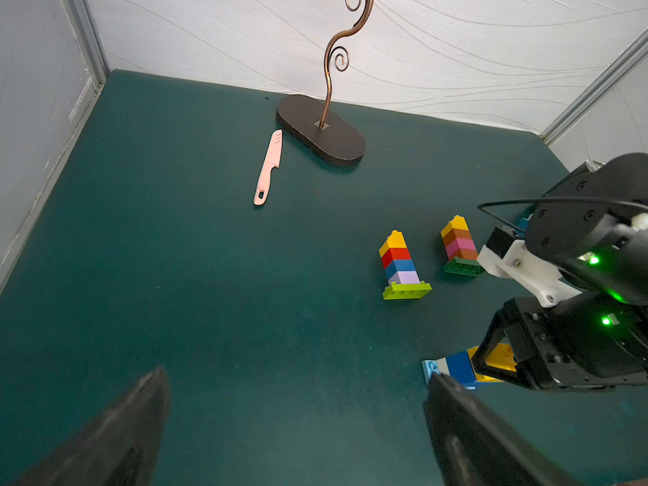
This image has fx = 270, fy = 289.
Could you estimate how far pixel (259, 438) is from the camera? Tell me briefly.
Somewhere near 11.4 inches.
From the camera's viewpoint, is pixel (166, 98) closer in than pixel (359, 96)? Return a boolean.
true
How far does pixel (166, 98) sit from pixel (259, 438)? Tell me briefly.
Estimated: 23.0 inches.
